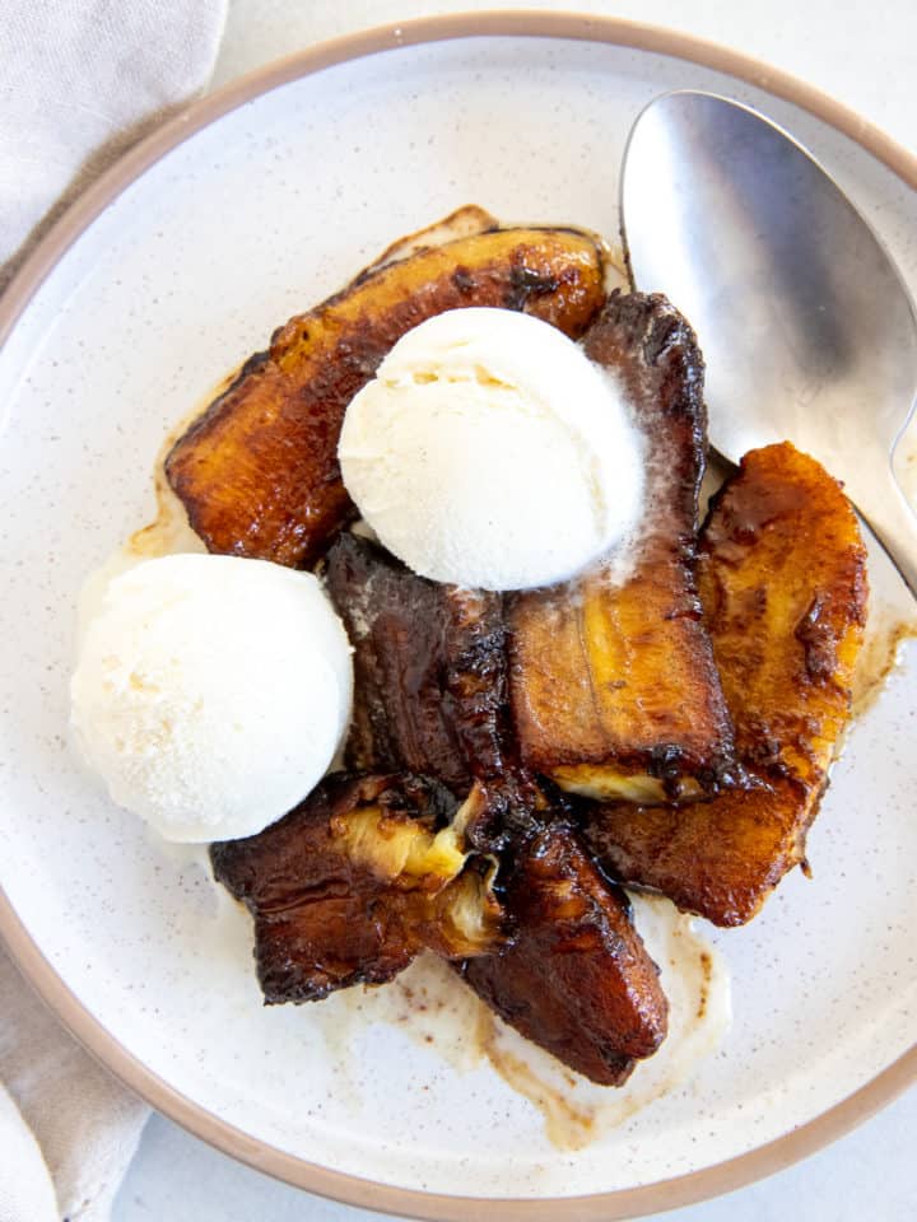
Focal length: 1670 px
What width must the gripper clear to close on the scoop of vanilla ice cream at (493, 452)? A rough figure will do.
2 inches.
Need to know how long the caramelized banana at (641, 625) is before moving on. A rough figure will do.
3 inches.
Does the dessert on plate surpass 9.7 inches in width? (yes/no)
No.
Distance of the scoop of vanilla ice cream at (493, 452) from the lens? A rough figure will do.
10 inches.
